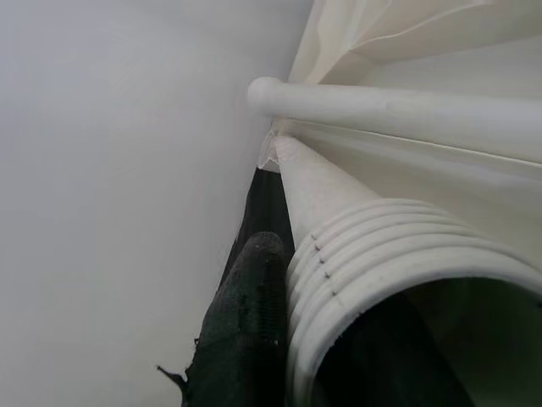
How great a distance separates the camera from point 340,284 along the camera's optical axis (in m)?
0.061

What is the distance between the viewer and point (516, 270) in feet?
0.220

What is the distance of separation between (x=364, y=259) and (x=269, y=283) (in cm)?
1.8

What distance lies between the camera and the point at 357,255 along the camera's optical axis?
0.064 m

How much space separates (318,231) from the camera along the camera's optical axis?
7.3cm

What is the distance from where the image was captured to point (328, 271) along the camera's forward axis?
0.064 metres

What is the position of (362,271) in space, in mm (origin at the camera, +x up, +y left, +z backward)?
(-12, -16, -61)

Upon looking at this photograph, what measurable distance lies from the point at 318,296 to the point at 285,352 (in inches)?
0.44

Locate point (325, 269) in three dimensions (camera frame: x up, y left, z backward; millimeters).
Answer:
(-12, -10, -65)

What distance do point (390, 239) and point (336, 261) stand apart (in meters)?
0.012

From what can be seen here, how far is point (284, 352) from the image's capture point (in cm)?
6.0

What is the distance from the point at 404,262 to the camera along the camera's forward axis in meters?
0.064

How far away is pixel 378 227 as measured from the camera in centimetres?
6.8
